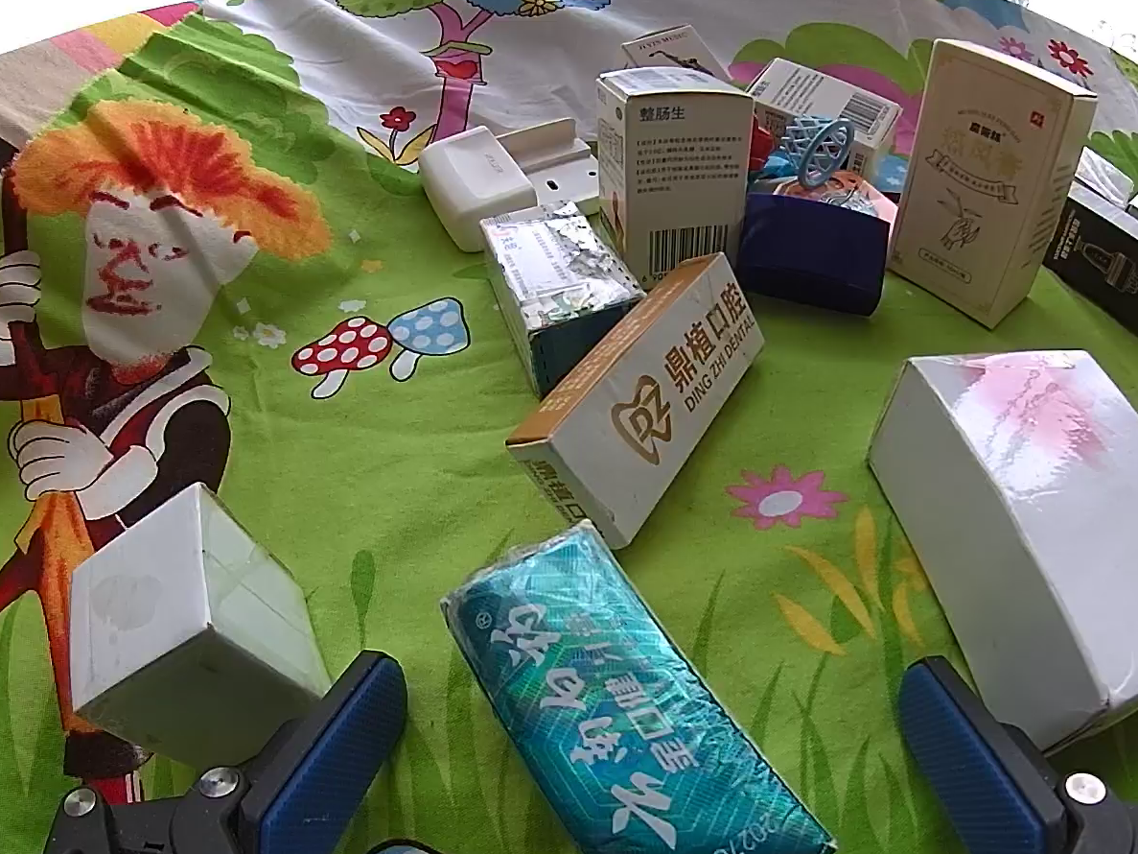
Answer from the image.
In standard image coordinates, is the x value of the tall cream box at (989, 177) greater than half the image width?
yes
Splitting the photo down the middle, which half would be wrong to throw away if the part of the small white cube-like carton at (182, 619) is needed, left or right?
left
